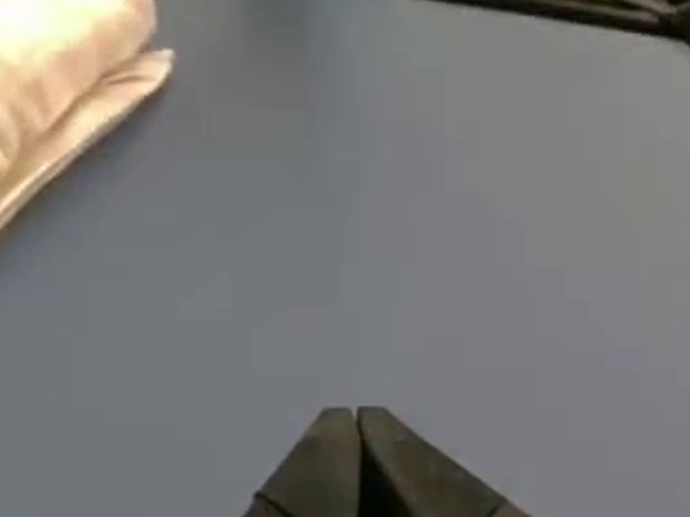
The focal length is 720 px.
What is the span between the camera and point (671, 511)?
226 mm

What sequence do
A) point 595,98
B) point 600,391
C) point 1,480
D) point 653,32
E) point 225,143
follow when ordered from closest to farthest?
point 1,480, point 600,391, point 225,143, point 595,98, point 653,32

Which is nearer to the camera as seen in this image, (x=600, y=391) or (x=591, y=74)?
(x=600, y=391)

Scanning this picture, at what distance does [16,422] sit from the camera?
198mm

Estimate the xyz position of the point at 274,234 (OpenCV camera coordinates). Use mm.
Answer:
(-30, -10, 300)

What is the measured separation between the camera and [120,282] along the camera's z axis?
0.841 ft

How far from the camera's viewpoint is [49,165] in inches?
11.07

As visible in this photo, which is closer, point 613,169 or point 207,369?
point 207,369

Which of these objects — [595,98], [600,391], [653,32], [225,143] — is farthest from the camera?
[653,32]

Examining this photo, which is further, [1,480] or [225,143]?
[225,143]

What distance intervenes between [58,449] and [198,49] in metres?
0.304

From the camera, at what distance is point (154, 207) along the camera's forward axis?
0.978 ft

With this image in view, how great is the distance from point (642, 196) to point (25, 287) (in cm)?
31.2

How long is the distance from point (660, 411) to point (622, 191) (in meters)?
0.163

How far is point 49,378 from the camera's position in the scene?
21.4cm

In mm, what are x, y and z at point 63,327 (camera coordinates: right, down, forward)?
(-94, 23, 233)

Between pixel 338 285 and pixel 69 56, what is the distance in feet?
0.502

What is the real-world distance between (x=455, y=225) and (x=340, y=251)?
0.064 meters

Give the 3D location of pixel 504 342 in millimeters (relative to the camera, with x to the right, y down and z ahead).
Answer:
(59, 32, 275)

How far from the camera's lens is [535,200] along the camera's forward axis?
0.369 m

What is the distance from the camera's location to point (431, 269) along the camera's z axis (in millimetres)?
303

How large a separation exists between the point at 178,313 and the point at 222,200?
7.8cm

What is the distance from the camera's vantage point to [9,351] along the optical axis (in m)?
0.219
